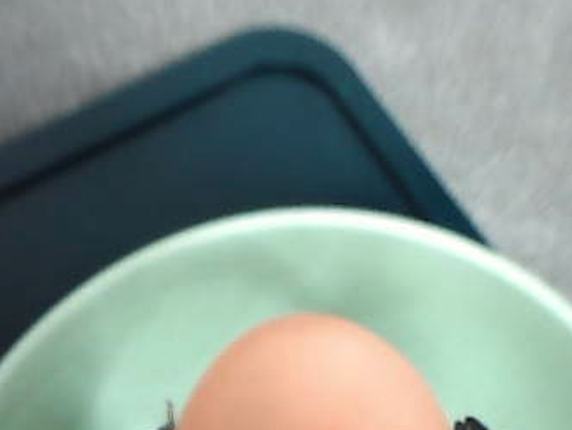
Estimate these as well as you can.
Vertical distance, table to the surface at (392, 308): 41 mm.
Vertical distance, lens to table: 202 mm.
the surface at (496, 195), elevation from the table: 0 mm.
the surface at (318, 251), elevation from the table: 52 mm.
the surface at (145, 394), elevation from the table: 32 mm.
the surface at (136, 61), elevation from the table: 0 mm.
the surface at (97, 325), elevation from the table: 51 mm.
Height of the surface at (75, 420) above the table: 40 mm.
